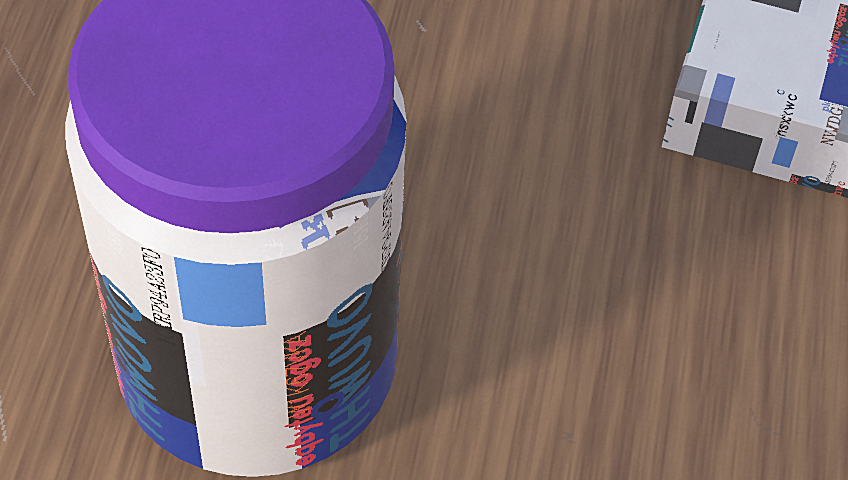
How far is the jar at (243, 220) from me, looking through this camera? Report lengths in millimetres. 357 mm
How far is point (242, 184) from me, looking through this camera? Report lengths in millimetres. 351 mm
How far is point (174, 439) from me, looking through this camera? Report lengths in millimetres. 440 mm
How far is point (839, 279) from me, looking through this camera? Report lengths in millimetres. 491 mm
